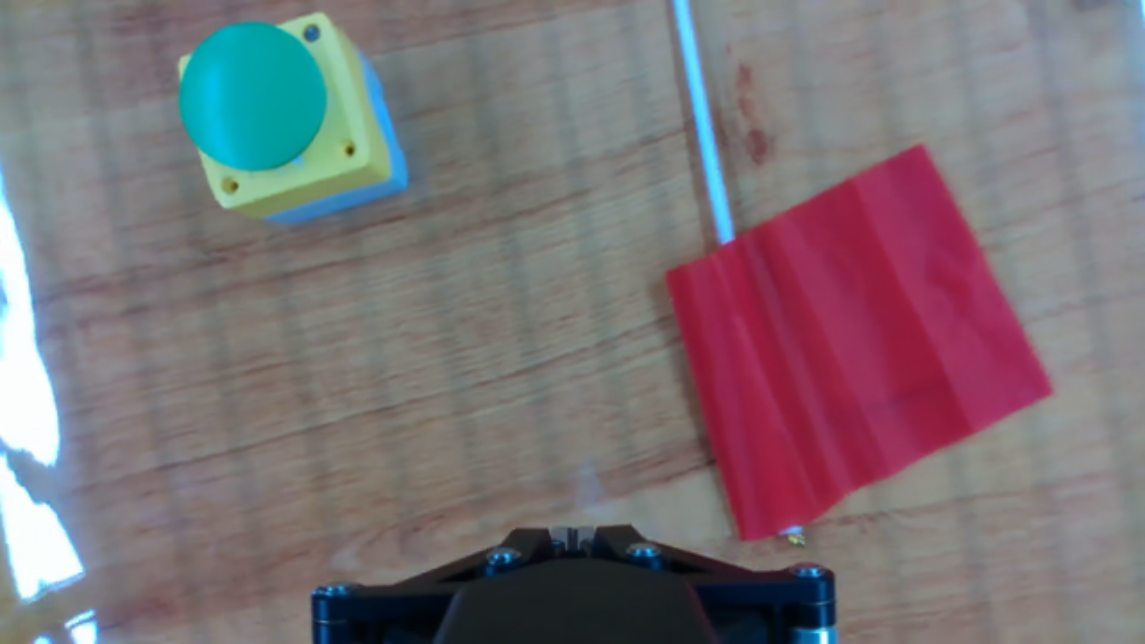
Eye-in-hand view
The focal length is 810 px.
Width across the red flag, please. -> About 15.7 cm.
